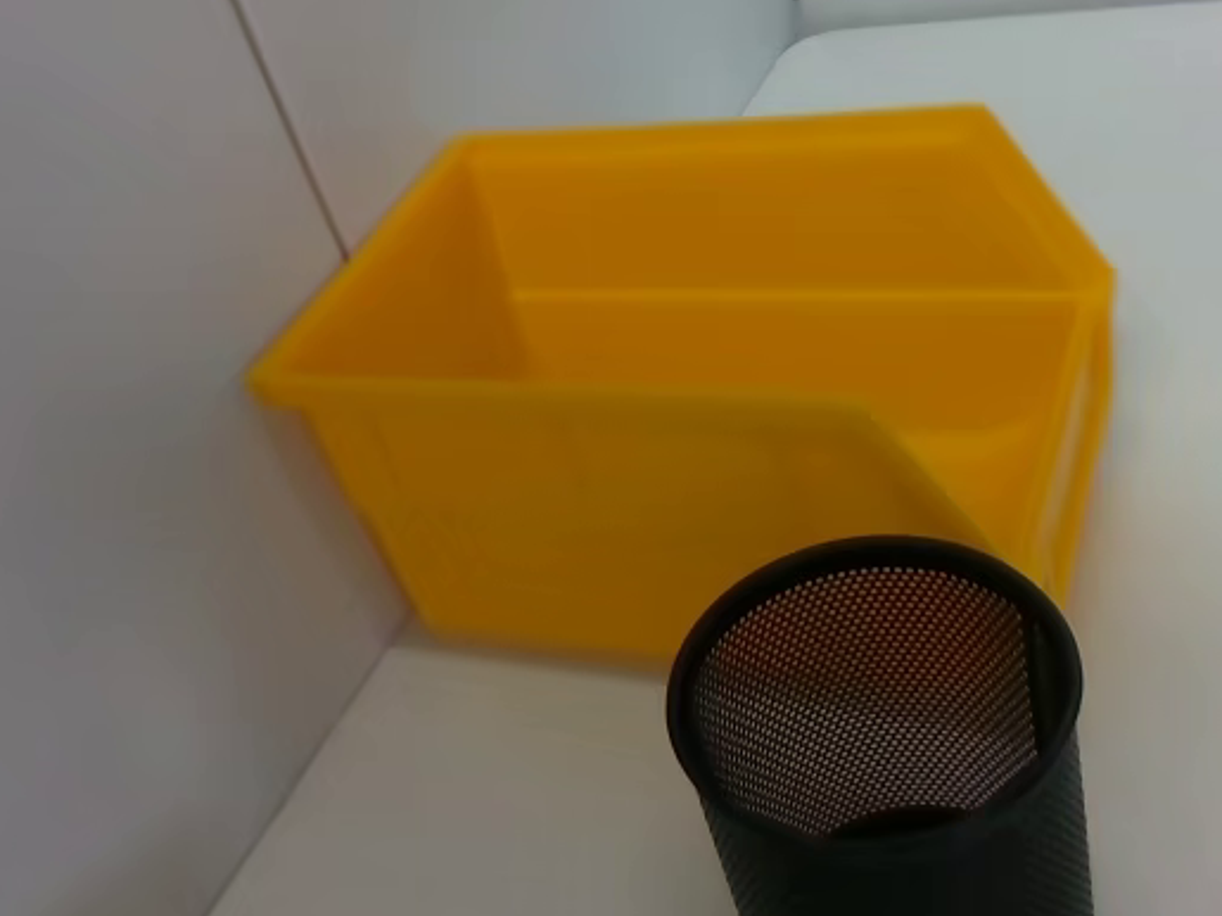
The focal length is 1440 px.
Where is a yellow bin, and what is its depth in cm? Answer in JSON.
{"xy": [729, 361], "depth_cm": 50.9}
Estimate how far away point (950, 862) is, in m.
0.267
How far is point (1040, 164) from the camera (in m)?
0.627
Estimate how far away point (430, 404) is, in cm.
39.3
